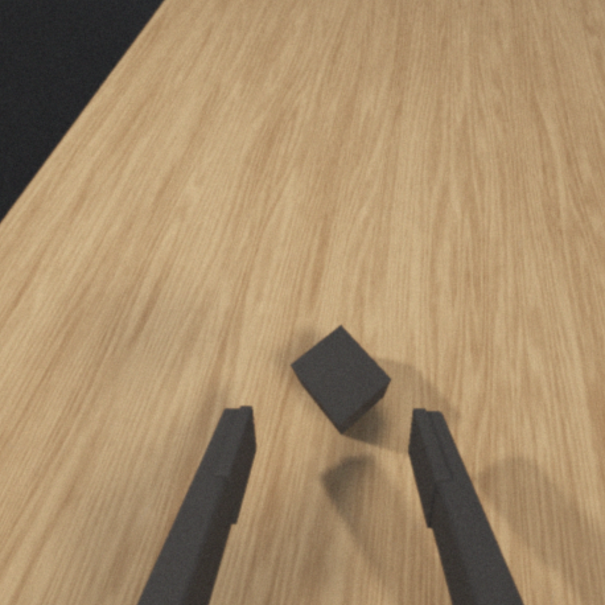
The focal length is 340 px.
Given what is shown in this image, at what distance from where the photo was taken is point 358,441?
0.578 feet

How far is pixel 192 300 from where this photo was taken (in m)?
0.23

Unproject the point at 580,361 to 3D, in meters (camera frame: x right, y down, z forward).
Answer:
(0.153, 0.032, 0.178)

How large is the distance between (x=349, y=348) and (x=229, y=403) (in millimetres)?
79

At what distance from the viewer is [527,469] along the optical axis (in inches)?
6.29

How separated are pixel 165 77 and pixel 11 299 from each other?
0.807ft

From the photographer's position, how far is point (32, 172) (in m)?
0.54

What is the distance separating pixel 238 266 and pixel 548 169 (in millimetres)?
234

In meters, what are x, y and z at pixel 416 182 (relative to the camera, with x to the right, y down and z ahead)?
(0.085, -0.088, 0.249)

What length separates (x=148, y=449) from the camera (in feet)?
0.62

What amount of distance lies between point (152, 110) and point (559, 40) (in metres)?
0.38

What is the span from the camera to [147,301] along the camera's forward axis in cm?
23.1

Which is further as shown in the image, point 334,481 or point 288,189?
point 288,189

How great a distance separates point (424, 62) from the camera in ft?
1.02

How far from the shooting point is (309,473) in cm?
17.3
